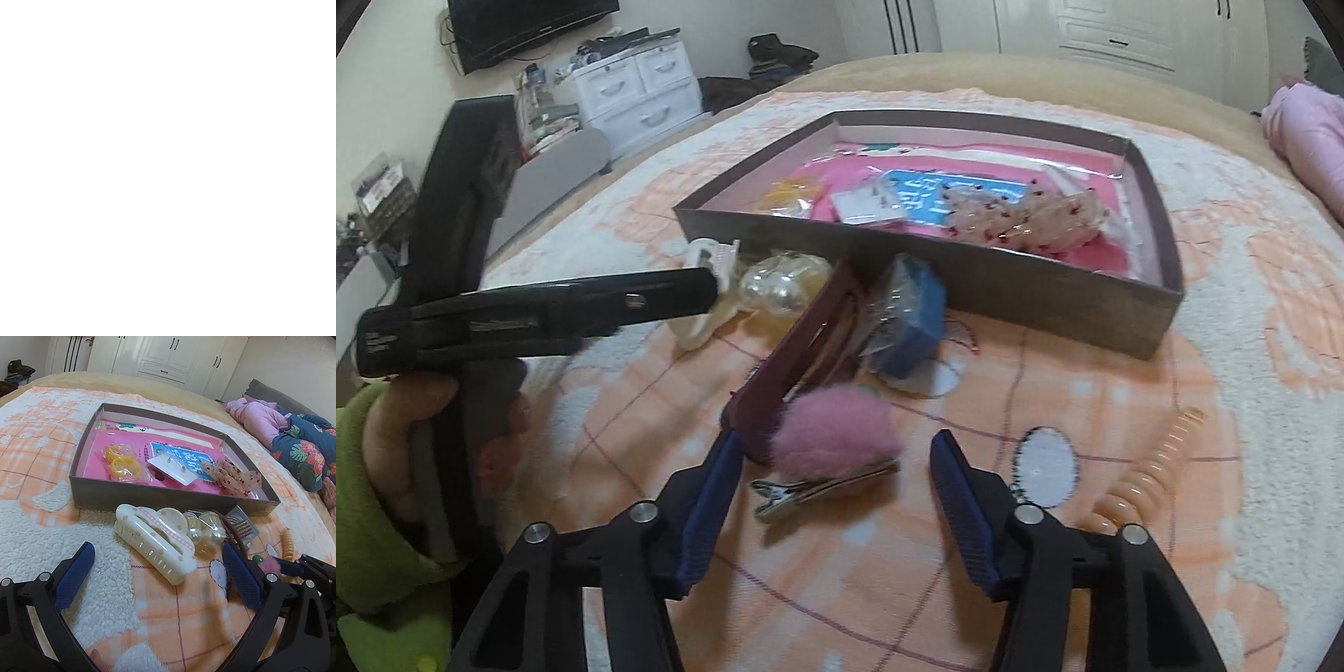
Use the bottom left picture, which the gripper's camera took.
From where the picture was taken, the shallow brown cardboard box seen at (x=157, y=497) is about 14.4 cm away.
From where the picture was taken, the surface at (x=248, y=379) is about 172.3 cm away.
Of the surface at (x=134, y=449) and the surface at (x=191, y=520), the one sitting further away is the surface at (x=134, y=449).
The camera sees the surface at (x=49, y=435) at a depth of 18.1 cm.
